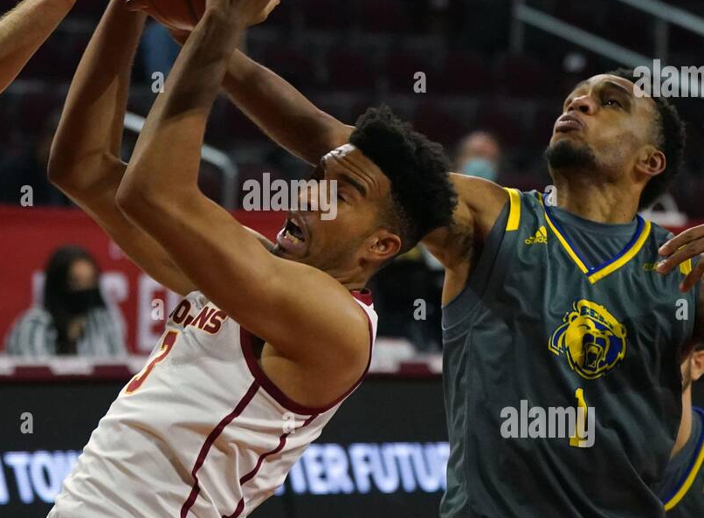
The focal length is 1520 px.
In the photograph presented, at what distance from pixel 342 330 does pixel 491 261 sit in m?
0.75

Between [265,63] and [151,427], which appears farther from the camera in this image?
[265,63]

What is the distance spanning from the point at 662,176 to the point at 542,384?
0.75 meters

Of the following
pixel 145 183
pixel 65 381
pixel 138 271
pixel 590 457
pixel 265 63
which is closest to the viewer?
pixel 145 183

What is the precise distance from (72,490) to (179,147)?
0.79 meters

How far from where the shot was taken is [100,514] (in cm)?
323

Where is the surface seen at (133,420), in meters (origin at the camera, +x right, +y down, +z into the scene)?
(-0.47, 0.35, 3.26)

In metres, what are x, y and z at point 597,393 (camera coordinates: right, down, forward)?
(0.61, 0.33, 3.81)

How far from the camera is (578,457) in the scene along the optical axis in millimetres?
3781

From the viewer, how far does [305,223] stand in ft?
11.4

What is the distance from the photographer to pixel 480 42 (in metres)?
13.7

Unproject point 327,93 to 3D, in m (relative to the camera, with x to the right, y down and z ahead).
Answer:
(-0.19, -1.28, 11.75)

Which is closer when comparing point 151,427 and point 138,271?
point 151,427

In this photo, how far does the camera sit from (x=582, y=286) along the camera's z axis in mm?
3864

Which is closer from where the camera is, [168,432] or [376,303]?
[168,432]

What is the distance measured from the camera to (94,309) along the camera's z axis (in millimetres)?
7913

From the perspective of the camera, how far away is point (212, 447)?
10.6 feet

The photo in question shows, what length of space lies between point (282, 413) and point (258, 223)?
5.31 meters

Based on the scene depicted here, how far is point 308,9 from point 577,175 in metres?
9.01

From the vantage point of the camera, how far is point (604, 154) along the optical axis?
13.2 feet

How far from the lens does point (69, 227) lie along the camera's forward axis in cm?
826

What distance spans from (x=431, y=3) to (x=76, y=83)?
32.4ft

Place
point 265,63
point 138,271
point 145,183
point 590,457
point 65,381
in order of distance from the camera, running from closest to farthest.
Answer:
point 145,183
point 590,457
point 65,381
point 138,271
point 265,63
